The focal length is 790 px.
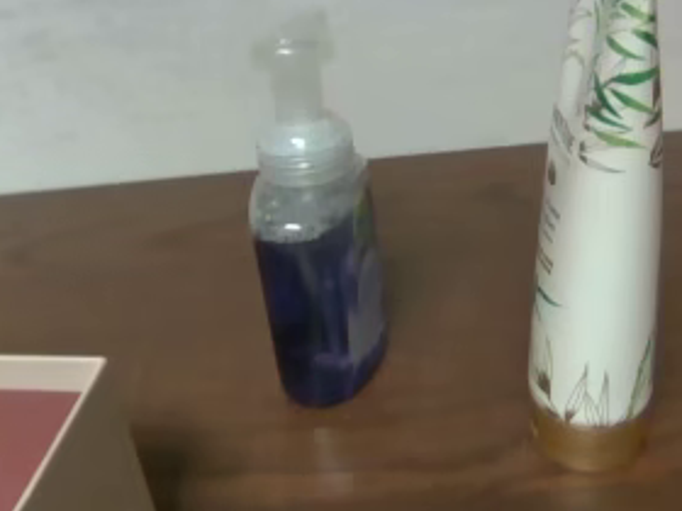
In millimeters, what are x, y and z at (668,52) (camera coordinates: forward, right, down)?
(559, 232, -144)

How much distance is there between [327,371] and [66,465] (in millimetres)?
145

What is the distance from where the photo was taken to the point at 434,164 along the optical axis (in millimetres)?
593

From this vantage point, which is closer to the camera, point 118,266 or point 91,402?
point 91,402

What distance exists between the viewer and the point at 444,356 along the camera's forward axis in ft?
1.297

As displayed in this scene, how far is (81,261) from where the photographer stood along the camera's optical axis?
519 millimetres

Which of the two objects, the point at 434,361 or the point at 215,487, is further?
the point at 434,361

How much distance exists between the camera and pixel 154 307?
46.2 centimetres

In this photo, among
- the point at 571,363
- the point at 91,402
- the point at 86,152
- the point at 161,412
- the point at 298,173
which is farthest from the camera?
the point at 86,152

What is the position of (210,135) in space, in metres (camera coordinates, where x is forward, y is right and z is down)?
(0.589, -0.096, -0.089)

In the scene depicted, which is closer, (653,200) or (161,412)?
(653,200)

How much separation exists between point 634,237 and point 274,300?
155 millimetres

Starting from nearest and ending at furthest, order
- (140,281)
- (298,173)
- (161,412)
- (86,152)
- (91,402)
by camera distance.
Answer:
(91,402) → (298,173) → (161,412) → (140,281) → (86,152)

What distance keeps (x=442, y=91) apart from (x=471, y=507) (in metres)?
0.342

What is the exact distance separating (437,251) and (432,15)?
0.173 metres

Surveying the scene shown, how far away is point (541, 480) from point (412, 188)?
0.281m

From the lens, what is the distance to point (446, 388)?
1.224 feet

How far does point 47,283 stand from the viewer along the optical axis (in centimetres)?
49.8

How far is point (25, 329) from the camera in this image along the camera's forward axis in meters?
0.456

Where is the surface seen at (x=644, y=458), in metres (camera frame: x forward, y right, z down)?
(0.322, 0.125, 0.084)

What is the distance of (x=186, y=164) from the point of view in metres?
0.601

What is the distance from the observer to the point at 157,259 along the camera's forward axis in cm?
51.1

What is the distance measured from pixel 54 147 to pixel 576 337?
1.453ft
